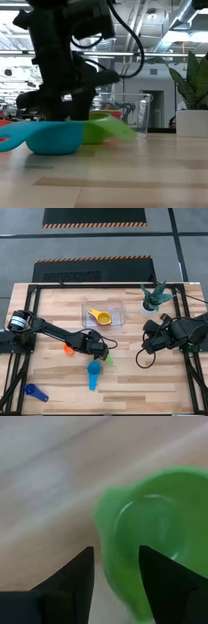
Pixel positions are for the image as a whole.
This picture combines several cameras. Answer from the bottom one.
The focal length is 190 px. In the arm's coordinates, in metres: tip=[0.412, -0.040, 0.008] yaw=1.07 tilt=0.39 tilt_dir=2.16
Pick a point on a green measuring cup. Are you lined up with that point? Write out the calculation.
Green measuring cup: at (184, 525)
Spot straight below the gripper: (112, 551)
Gap right in the image ≈ 0.050 m
Gap up in the image ≈ 0.016 m
Image right, in the arm's axes = (cos(yaw), sin(yaw)) = (cos(1.07), sin(1.07)) = (0.480, 0.877)
Image up, in the arm's axes = (-sin(yaw), cos(yaw)) = (-0.877, 0.480)
Move = gap right × image right + gap up × image up = 0.050 × (0.480, 0.877) + 0.016 × (-0.877, 0.480) = (0.010, 0.052) m
Target = tip + move = (0.412, -0.040) + (0.010, 0.052) = (0.422, 0.012) m
Length of the move = √(0.010² + 0.052²) = 0.053 m
Lined up (within 0.02 m)? 0.053 ≥ 0.02, so no
